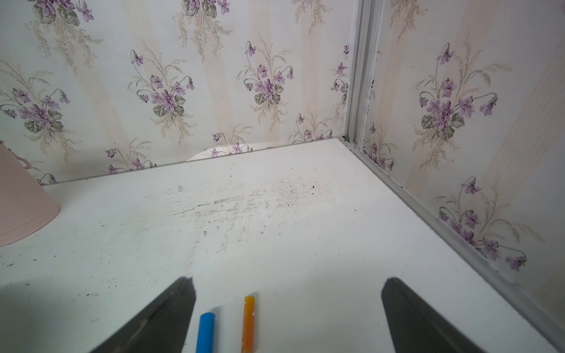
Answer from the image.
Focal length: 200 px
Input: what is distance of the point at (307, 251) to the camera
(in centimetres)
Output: About 25.0 centimetres
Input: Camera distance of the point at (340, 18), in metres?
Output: About 0.434 metres
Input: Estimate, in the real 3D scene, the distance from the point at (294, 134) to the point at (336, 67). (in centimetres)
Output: About 18.4 centimetres
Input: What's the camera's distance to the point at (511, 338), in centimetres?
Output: About 17.3 centimetres
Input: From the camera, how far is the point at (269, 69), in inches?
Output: About 17.8 inches
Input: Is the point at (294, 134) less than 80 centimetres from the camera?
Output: Yep
